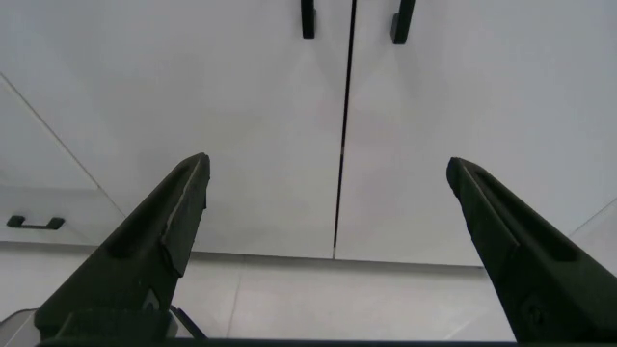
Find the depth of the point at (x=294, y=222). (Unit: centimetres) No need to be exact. Around 53 cm.
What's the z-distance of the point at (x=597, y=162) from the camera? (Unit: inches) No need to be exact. Maybe 15 in.
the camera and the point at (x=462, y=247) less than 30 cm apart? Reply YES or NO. NO
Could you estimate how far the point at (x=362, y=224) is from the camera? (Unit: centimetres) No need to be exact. Around 52 cm.
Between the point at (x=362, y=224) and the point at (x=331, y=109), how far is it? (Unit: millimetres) I get 237 mm.
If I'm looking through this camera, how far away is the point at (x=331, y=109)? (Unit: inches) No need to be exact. I'd estimate 14 in.
